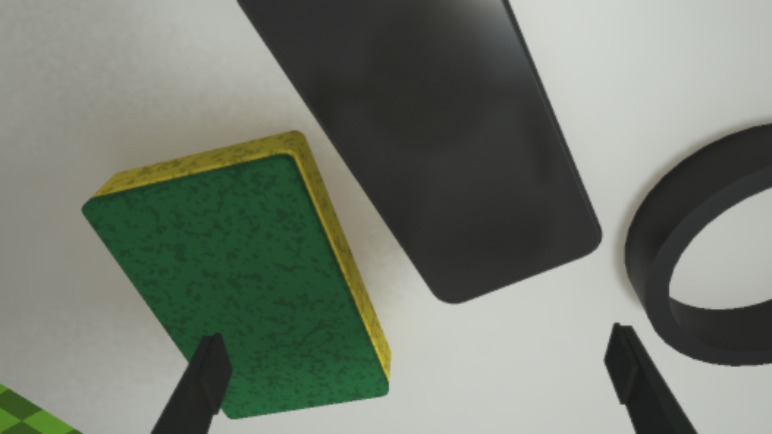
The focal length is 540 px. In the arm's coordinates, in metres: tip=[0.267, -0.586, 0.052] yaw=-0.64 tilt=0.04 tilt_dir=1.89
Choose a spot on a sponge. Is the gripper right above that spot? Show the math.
Sponge: at (250, 271)
Going straight down, the gripper lands at: (419, 236)
Gap right in the image ≈ -0.060 m
Gap up in the image ≈ -0.003 m
Image right, in the arm's axes = (cos(yaw), sin(yaw)) = (cos(-0.64), sin(-0.64)) = (0.802, -0.597)
Image up, in the arm's axes = (-sin(yaw), cos(yaw)) = (0.597, 0.802)
Move = gap right × image right + gap up × image up = -0.060 × (0.802, -0.597) + (-0.003) × (0.597, 0.802) = (-0.050, 0.033) m
Target = tip + move = (0.267, -0.586) + (-0.050, 0.033) = (0.217, -0.553) m
Length of the move = √((-0.050)² + 0.033²) = 0.060 m
Lined up (within 0.02 m)? 0.060 ≥ 0.02, so no
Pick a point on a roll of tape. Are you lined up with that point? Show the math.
Roll of tape: at (721, 186)
Going straight down, the gripper lands at: (419, 236)
Gap right in the image ≈ 0.095 m
Gap up in the image ≈ 0.028 m
Image right, in the arm's axes = (cos(yaw), sin(yaw)) = (cos(-0.64), sin(-0.64)) = (0.802, -0.597)
Image up, in the arm's axes = (-sin(yaw), cos(yaw)) = (0.597, 0.802)
Move = gap right × image right + gap up × image up = 0.095 × (0.802, -0.597) + 0.028 × (0.597, 0.802) = (0.093, -0.034) m
Target = tip + move = (0.267, -0.586) + (0.093, -0.034) = (0.360, -0.620) m
Length of the move = √(0.093² + (-0.034)²) = 0.099 m
Lined up (within 0.02 m)? 0.099 ≥ 0.02, so no
